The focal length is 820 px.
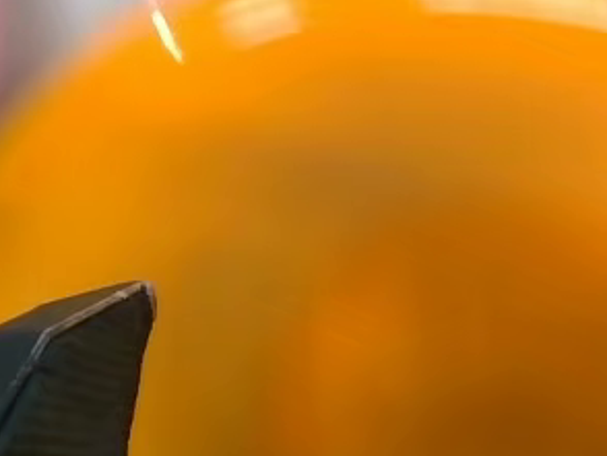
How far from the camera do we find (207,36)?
18.0cm

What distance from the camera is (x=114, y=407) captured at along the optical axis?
87 mm

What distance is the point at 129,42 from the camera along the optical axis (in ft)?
0.576

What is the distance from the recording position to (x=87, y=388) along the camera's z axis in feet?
0.264

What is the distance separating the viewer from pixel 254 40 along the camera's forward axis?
7.17 inches

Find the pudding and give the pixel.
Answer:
[546,452]

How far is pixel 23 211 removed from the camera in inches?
6.23

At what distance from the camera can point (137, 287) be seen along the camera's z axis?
0.100 metres

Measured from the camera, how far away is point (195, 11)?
180mm
